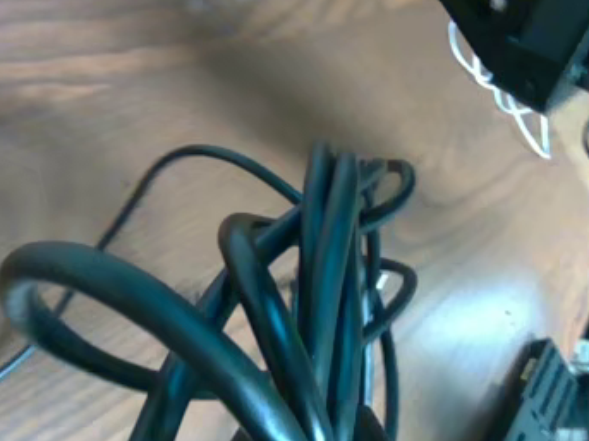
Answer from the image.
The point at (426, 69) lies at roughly 25.2 inches from the camera.
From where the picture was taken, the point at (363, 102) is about 21.2 inches away.
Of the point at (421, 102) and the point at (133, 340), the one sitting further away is the point at (421, 102).
